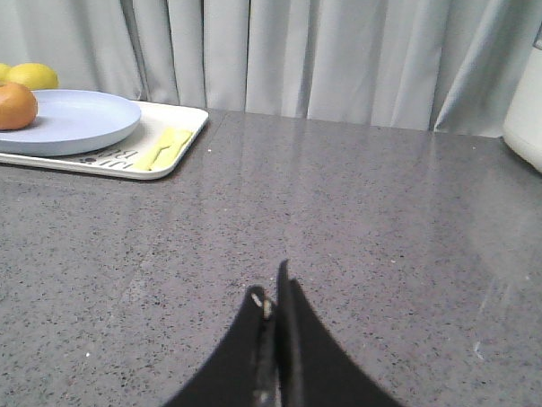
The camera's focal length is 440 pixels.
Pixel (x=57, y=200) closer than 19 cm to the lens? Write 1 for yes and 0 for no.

0

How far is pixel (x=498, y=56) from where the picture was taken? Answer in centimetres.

It's about 72.8 cm away.

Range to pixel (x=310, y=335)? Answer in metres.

About 0.087 m.

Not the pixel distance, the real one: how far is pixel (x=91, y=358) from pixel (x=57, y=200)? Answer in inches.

About 8.8 in.

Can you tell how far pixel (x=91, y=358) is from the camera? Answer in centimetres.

Around 28.9 cm.

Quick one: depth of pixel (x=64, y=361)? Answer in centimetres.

It's roughly 28.6 cm from the lens.

